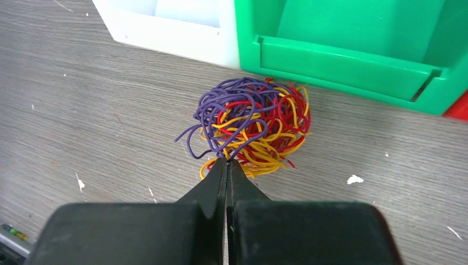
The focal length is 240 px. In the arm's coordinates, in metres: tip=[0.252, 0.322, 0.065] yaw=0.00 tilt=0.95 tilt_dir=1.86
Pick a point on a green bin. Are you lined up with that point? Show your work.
Green bin: pixel (350, 56)
Spot straight below the gripper: (250, 158)
Offset right in the picture: about 0.071 m
Offset up in the picture: about 0.061 m
Picture right, in the arm's axes = (cos(yaw), sin(yaw)) = (cos(0.00), sin(0.00)) = (1.000, 0.000)
Picture up, in the arm's axes = (-sin(yaw), cos(yaw)) = (0.000, 1.000)
Move = offset right * picture right + offset up * picture up = 0.071 * (1.000, 0.000) + 0.061 * (0.000, 1.000) = (0.071, 0.061) m
Goal = tip + move = (0.252, 0.322) + (0.071, 0.061) = (0.323, 0.383) m
Distance to move = sqrt(0.071^2 + 0.061^2) = 0.094 m
Lined up (within 0.02 m)? 0.094 >= 0.02, so no
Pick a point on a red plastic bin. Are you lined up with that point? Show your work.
Red plastic bin: pixel (457, 111)
Spot straight below the gripper: (250, 158)
Offset right in the picture: about 0.122 m
Offset up in the picture: about 0.030 m
Picture right, in the arm's axes = (cos(yaw), sin(yaw)) = (cos(0.00), sin(0.00)) = (1.000, 0.000)
Picture up, in the arm's axes = (-sin(yaw), cos(yaw)) = (0.000, 1.000)
Move = offset right * picture right + offset up * picture up = 0.122 * (1.000, 0.000) + 0.030 * (0.000, 1.000) = (0.122, 0.030) m
Goal = tip + move = (0.252, 0.322) + (0.122, 0.030) = (0.374, 0.352) m
Distance to move = sqrt(0.122^2 + 0.030^2) = 0.126 m
Lined up (within 0.02 m)? 0.126 >= 0.02, so no
